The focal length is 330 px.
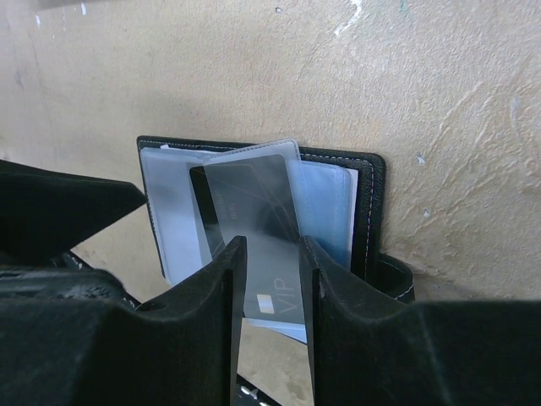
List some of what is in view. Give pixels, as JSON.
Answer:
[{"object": "lifted clear sleeve", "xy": [254, 154]}]

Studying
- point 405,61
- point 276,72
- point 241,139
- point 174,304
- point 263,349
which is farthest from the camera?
point 263,349

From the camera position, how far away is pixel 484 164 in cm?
10.3

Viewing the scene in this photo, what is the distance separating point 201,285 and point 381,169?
75 mm

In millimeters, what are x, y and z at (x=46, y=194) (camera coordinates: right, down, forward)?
(-107, -6, 152)

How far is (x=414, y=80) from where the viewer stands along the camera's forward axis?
0.108 meters

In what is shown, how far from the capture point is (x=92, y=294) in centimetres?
10.9

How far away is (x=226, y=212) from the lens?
0.168 m

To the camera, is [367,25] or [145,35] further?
[145,35]

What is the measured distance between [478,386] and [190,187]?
165mm

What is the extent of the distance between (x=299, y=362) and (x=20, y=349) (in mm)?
179

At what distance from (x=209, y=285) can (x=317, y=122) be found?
7.9 cm

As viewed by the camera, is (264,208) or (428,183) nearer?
(428,183)

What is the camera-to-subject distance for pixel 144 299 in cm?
29.1

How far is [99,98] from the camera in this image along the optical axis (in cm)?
22.8

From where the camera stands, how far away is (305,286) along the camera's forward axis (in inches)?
4.79

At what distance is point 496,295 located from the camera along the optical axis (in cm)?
11.3

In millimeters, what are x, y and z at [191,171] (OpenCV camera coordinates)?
(-44, -19, 174)
